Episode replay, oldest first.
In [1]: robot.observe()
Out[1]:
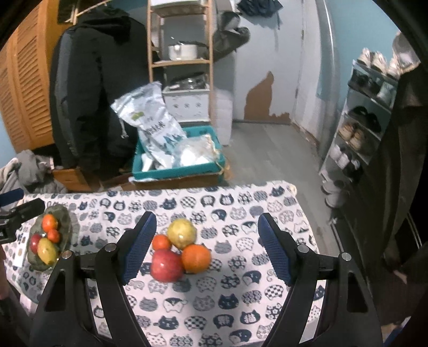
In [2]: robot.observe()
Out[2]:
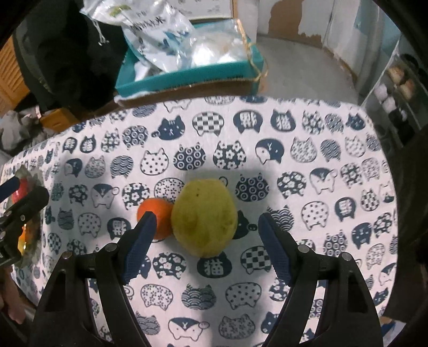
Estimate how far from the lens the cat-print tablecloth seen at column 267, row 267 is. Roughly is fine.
157 mm
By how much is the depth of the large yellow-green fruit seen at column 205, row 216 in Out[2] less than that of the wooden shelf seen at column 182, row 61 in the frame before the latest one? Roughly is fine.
504 mm
